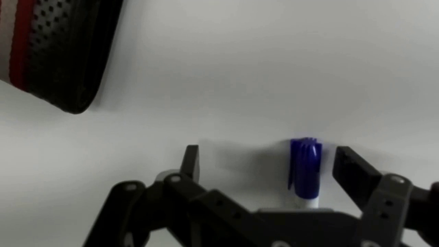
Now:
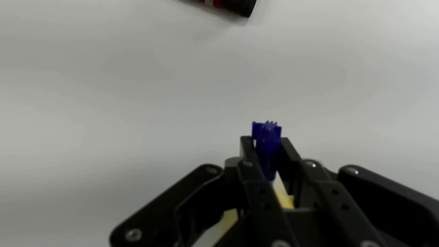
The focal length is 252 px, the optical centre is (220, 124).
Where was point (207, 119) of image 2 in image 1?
[54, 223]
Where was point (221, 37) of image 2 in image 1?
[58, 124]
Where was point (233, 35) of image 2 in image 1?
[75, 124]
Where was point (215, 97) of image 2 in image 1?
[62, 200]
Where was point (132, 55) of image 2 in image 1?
out of view
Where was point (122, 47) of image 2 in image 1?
out of view
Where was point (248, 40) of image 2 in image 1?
[98, 135]
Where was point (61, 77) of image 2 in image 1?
out of view
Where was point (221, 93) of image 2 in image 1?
[68, 196]
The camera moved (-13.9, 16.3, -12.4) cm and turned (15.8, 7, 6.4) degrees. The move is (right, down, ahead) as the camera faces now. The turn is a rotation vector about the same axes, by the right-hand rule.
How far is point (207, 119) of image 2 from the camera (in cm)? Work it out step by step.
In image 1: (54, 223)
Lens distortion: small
With the camera's turn undone = (54, 223) rotated by (-15.8, -7, -6.4) degrees = (-13, 360)
Shift in y = 360 - 119 = 241 px
Pixels from centre = 360 - 124 = 236 px
Depth = (focal length · move down - pixels from centre · move ahead) / shift = (252 · 16.3 - 236 · (-12.4)) / 241 = (4107.6 - (-2926.4)) / 241 = 7034 / 241 = 29.2 cm
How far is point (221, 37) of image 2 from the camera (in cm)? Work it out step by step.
In image 1: (58, 124)
Lens distortion: small
With the camera's turn undone = (58, 124) rotated by (-15.8, -7, -6.4) degrees = (5, 222)
Shift in x = 5 - 221 = -216 px
Pixels from centre = 5 - 220 = -215 px
Depth = (focal length · move right - pixels from centre · move ahead) / shift = (252 · (-13.9) - (-215) · (-12.4)) / (-216) = (-3502.8 - 2666) / (-216) = -6168.8 / (-216) = 28.6 cm
